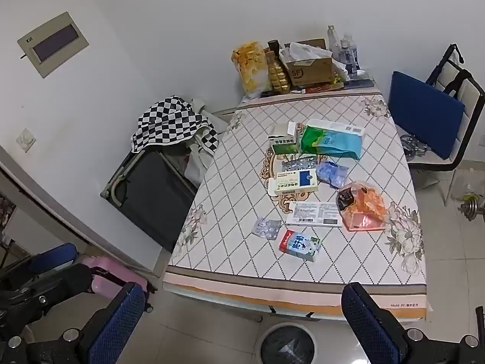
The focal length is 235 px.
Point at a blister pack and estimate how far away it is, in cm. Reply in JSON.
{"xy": [266, 229], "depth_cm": 62.7}
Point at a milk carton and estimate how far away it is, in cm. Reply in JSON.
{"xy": [299, 245], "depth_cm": 54.0}
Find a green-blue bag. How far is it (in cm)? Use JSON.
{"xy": [331, 140], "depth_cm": 68.0}
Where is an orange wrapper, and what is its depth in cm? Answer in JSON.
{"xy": [360, 206], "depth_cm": 54.9}
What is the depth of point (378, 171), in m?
0.587
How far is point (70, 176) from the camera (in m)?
0.985
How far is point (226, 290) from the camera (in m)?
0.569
